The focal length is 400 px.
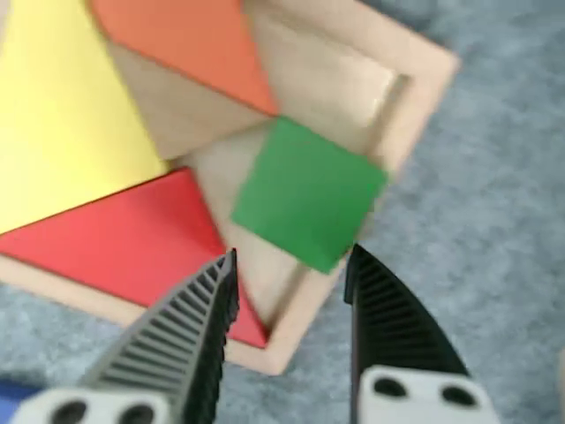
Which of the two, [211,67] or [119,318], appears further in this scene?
[119,318]

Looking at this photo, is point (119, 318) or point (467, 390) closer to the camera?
point (467, 390)

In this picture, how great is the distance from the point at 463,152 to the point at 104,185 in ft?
0.364

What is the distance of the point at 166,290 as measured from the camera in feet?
0.431

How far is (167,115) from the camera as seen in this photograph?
0.363 ft

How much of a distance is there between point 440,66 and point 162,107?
7.7 cm

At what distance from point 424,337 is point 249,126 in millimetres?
71

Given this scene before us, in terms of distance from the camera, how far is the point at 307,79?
11.7 centimetres

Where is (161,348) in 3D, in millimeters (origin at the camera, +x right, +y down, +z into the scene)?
(-26, 29, 86)

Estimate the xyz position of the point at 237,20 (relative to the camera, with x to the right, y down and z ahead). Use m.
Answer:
(-0.011, -0.050, 0.103)

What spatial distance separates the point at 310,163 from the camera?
114 millimetres

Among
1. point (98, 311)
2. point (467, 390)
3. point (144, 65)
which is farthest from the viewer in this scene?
point (98, 311)

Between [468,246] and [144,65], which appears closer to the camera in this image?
[144,65]

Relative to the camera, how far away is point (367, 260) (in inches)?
4.70

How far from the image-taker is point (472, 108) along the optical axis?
4.81 inches

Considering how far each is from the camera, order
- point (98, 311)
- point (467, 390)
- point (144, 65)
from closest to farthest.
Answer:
point (467, 390)
point (144, 65)
point (98, 311)

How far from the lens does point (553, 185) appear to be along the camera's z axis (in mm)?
131

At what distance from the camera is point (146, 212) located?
0.397 feet

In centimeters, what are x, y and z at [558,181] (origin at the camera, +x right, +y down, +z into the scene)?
(9.1, -1.1, 13.1)

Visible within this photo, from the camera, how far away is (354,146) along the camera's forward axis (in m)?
0.124

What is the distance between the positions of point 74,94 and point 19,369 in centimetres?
11.3

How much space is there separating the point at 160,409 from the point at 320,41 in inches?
3.87

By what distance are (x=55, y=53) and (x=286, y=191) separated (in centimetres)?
7.1
